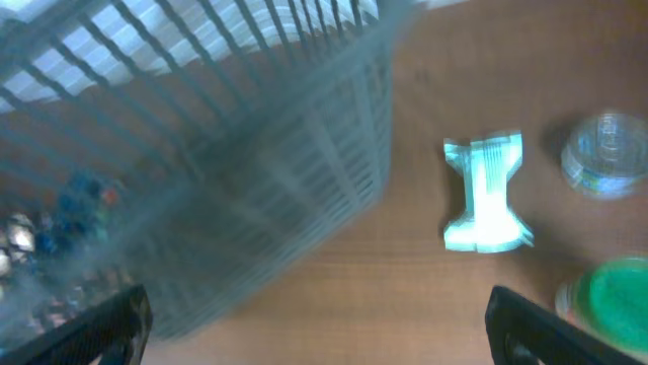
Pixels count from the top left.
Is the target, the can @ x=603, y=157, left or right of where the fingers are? Right.
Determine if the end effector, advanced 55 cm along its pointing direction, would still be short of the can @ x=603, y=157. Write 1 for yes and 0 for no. 0
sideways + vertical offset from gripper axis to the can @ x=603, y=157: 28.5 cm right, then 4.4 cm down.
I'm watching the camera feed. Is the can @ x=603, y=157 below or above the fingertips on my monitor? Above.
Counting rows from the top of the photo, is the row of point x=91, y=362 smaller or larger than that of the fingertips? Larger.
